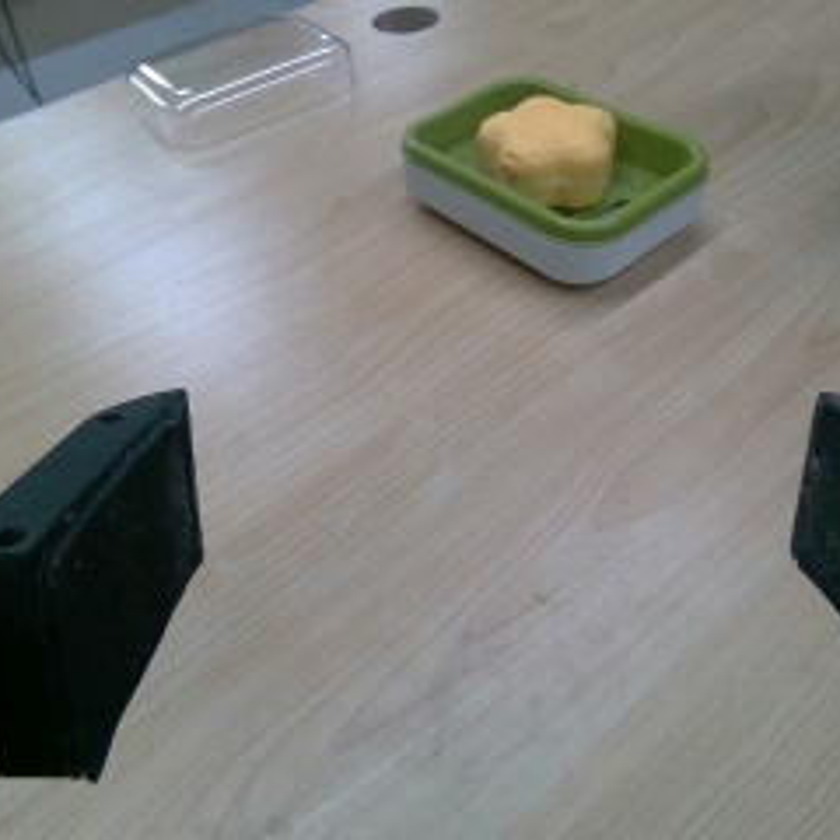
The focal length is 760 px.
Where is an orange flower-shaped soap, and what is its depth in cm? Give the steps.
Location: (540, 148)
Edge pixels: (481, 152), (614, 152)
Apparent size = 614 - 481 = 133 px
Real size: about 6.2 cm
Depth = focal length * real size / apparent size = 760 * 6.2 / 133 = 35.4 cm
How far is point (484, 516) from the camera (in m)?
0.268
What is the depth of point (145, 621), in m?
0.084
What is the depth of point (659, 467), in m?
0.275
